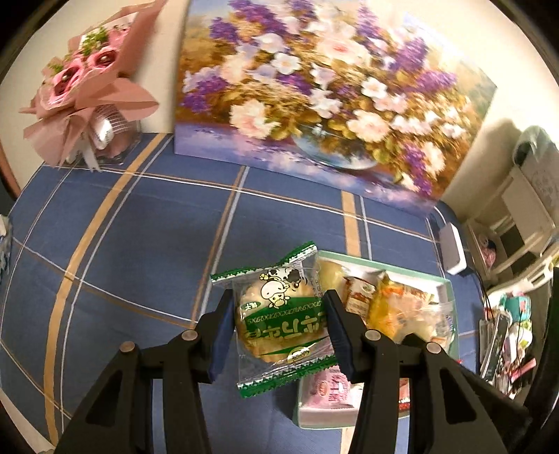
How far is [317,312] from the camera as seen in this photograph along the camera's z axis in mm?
107

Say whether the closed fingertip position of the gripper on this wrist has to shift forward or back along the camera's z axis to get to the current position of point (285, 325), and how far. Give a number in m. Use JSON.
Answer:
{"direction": "back", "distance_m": 0.028}

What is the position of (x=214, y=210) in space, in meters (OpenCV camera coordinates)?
(-0.102, -0.046, 0.329)

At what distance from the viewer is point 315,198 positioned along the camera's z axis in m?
0.390

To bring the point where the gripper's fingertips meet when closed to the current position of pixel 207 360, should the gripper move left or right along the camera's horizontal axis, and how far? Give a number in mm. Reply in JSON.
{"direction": "left", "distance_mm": 26}

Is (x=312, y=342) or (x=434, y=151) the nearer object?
(x=312, y=342)

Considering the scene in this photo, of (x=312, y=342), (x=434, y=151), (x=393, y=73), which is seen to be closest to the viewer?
(x=312, y=342)

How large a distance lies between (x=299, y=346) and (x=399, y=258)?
0.332m

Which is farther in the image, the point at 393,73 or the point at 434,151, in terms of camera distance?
the point at 434,151

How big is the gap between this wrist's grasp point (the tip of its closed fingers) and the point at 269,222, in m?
0.217

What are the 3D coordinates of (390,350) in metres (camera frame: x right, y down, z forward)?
(0.042, 0.042, 0.065)

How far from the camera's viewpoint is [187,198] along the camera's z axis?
333mm

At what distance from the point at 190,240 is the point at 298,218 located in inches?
6.95

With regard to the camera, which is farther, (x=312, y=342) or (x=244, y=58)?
(x=244, y=58)

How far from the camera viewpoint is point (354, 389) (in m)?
0.219

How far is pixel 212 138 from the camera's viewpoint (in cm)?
36.1

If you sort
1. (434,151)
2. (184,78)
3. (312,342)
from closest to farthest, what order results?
(312,342)
(184,78)
(434,151)

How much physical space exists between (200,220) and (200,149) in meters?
0.165

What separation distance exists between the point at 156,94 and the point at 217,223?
0.354 m

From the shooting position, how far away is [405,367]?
0.061 metres

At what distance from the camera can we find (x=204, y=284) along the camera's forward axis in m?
0.264

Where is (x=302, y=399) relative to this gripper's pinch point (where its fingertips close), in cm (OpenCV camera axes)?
(2.7, 14.5, 6.0)

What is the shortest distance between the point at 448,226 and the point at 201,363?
55.0 centimetres

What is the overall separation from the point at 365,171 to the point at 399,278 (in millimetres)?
213

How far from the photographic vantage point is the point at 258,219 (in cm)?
33.7

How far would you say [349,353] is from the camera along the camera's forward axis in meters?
0.070

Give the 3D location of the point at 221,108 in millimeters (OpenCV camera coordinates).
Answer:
(-100, -231, 319)
